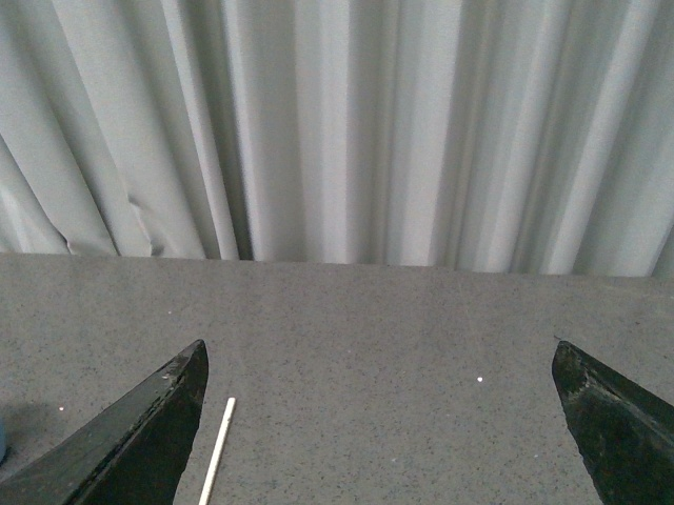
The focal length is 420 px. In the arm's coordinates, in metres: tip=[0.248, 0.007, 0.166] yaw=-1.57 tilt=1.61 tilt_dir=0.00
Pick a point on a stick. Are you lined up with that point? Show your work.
Stick: at (216, 457)
Where the gripper would land if it went straight down: below the image
Error right in the image ≈ -0.128 m
Error up in the image ≈ 0.177 m
Image right, in the arm's axes = (cos(yaw), sin(yaw)) = (cos(-1.57), sin(-1.57)) = (0.001, -1.000)
Image up, in the arm's axes = (-sin(yaw), cos(yaw)) = (1.000, 0.001)
Move = error right × image right + error up × image up = -0.128 × (0.001, -1.000) + 0.177 × (1.000, 0.001) = (0.177, 0.128) m
Goal = tip + move = (0.248, 0.007) + (0.177, 0.128) = (0.425, 0.135) m
Length of the move = √(0.177² + 0.128²) = 0.218 m
Lined up (within 0.02 m)? 0.218 ≥ 0.02, so no
